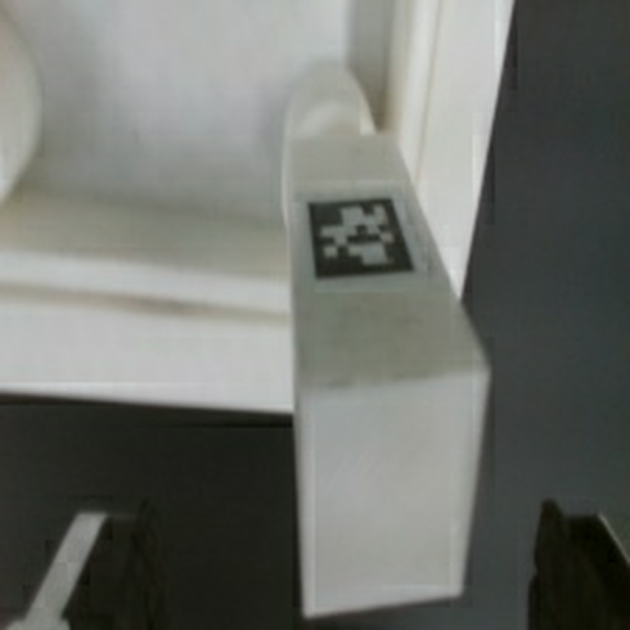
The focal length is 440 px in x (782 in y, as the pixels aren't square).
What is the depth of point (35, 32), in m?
0.145
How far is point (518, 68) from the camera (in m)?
0.162
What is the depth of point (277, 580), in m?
0.228
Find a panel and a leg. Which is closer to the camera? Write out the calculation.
Panel: pixel (142, 254), depth ≈ 14.8 cm
Leg: pixel (383, 367), depth ≈ 6.8 cm
Compare the depths: 6.8 < 14.8
Closer: leg
